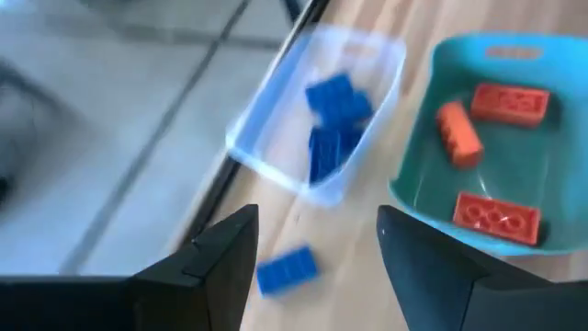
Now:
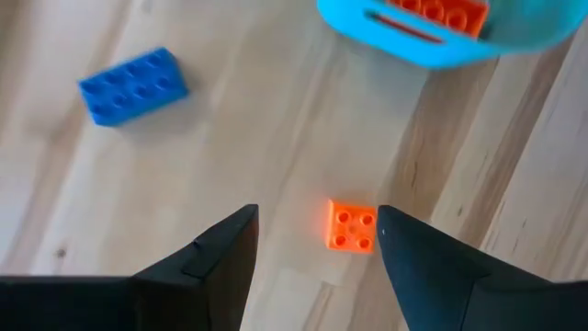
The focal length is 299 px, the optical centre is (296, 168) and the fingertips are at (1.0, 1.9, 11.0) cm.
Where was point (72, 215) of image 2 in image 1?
out of view
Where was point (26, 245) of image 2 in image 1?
out of view
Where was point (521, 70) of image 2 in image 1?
out of view
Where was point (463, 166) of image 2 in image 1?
out of view
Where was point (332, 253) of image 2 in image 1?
out of view
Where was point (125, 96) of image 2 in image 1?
[282, 276]
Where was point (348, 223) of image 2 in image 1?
out of view
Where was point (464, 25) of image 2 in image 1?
[523, 225]
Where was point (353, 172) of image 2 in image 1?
out of view
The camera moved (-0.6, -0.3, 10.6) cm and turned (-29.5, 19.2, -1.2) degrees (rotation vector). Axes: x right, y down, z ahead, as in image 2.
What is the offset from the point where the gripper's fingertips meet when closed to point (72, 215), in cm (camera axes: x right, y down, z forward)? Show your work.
Match in image 1: out of view, so can't triangulate
Estimated depth ≈ 22.2 cm
Right of the camera ≈ -16.9 cm
Down from the camera ≈ 3.6 cm
From the fingertips = (right, down, depth) - fingertips = (-16.9, 3.6, 22.2) - (1.0, 1.9, 11.0) = (-17.9, 1.7, 11.2) cm
Is that point where the fingertips would close? no
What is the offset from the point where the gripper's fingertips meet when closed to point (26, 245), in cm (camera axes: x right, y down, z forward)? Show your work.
Match in image 1: out of view, so can't triangulate
Estimated depth ≈ 22.3 cm
Right of the camera ≈ -20.5 cm
Down from the camera ≈ 5.8 cm
From the fingertips = (right, down, depth) - fingertips = (-20.5, 5.8, 22.3) - (1.0, 1.9, 11.0) = (-21.5, 3.9, 11.3) cm
Is that point where the fingertips would close? no
